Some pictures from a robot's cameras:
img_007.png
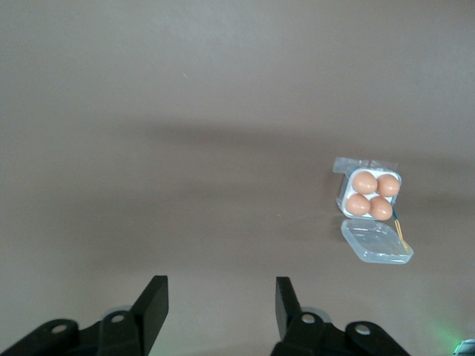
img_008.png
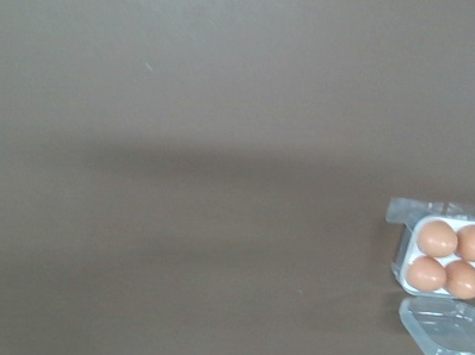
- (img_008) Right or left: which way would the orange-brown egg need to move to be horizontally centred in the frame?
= left
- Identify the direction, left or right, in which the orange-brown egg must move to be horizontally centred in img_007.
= left
